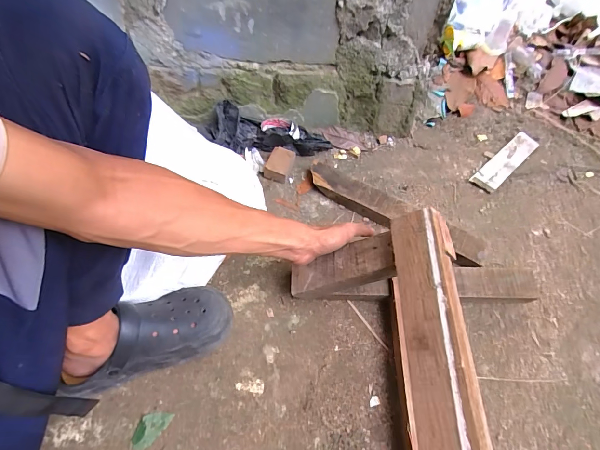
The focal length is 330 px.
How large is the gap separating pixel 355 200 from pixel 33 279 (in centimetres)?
54.3

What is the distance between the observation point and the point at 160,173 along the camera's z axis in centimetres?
32.5

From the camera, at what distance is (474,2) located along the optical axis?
3.210 feet

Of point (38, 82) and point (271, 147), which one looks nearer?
point (38, 82)

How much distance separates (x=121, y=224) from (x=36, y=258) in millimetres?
92

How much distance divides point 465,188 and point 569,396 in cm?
43.9

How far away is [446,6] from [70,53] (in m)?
0.653

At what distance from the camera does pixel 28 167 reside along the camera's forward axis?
0.721 ft

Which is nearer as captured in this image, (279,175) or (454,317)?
(454,317)

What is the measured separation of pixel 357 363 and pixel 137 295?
38.1cm

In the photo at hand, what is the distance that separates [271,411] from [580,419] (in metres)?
0.500

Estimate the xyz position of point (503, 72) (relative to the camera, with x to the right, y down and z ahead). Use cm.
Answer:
(57.8, -43.4, 94.3)

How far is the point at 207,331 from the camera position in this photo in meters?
0.500

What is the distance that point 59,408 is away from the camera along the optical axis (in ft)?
1.241

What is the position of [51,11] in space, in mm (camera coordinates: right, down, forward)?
(-179, -154, 239)

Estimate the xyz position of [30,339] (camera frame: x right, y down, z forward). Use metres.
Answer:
(-0.264, 0.112, 0.324)

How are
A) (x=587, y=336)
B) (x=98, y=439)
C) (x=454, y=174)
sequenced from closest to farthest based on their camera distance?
(x=98, y=439)
(x=587, y=336)
(x=454, y=174)

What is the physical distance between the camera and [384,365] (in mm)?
571

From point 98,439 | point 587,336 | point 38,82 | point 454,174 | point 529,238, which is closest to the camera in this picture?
point 38,82

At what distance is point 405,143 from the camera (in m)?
0.836

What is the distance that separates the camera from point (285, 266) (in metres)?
0.648

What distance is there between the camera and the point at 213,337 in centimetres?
50.7

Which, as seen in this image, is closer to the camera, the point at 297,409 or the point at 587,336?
the point at 297,409
